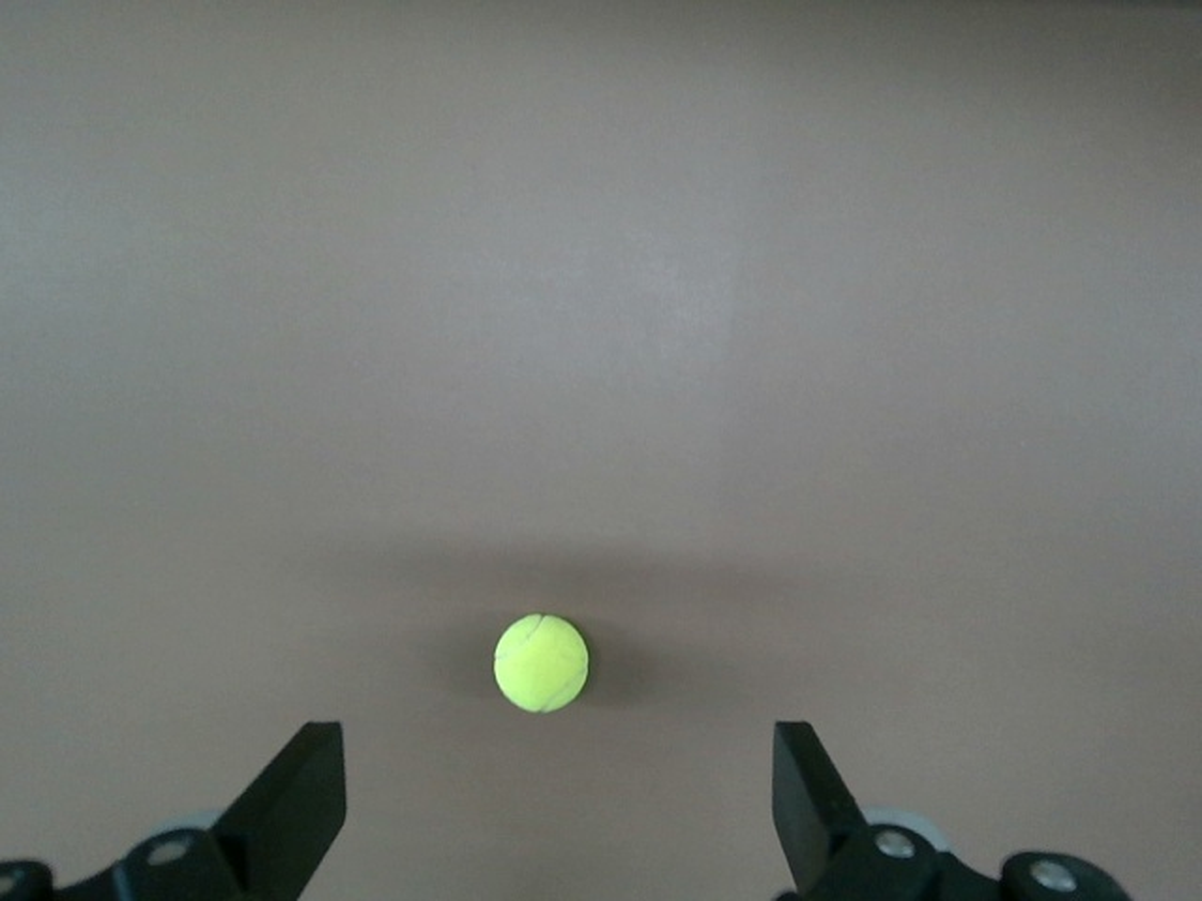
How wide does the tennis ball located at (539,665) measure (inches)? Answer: Approximately 2.5 inches.
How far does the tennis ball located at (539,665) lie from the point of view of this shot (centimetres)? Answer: It's 49.2 centimetres away.
